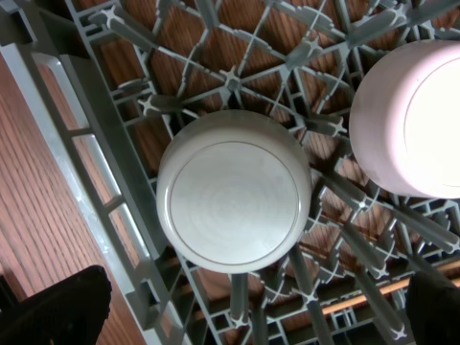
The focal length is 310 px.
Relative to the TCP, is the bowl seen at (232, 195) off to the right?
Nope.
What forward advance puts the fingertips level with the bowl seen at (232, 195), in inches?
3.8 inches.
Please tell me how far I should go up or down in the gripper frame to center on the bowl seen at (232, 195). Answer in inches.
1.0 inches down.
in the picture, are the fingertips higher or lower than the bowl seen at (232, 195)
Lower.
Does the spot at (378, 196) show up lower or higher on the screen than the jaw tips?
Higher.
